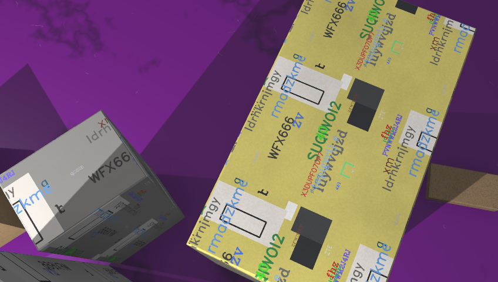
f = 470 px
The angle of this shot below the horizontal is 73°.
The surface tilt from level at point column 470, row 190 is 0°.
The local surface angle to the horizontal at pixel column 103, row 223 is 90°.
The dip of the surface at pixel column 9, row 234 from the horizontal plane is 90°.
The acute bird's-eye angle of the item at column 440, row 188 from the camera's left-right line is 11°.
